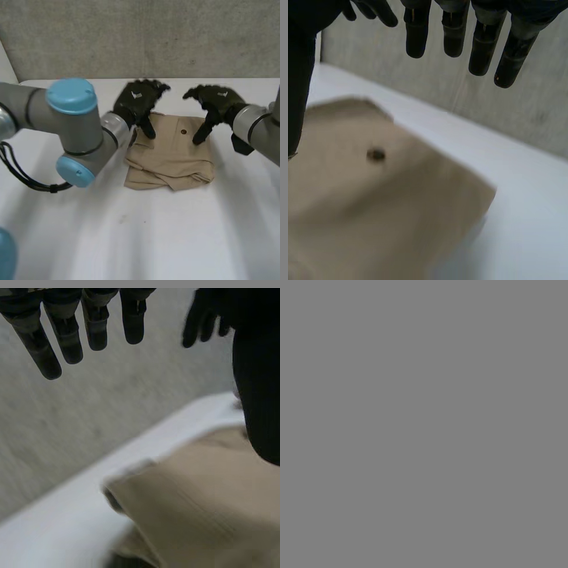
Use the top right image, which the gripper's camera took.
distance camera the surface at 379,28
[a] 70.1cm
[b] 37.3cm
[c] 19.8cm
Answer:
a
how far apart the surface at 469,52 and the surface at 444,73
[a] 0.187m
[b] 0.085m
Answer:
b
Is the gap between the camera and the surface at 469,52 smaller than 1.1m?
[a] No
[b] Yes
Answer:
b
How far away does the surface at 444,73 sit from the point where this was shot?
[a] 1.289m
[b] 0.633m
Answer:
b
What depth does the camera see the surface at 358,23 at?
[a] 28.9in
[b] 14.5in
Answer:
a
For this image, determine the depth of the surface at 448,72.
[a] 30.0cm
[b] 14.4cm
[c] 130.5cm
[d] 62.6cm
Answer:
d
